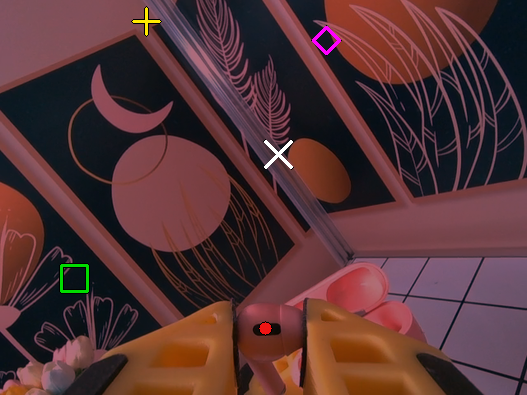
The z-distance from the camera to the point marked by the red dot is 8.5 centimetres.
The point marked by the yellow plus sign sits 72.4 centimetres from the camera.
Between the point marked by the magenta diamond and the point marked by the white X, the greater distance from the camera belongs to the point marked by the white X.
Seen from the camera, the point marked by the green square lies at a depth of 58.7 centimetres.
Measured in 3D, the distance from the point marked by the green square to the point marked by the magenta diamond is 60.7 centimetres.
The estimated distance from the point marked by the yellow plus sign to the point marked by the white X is 42.4 centimetres.
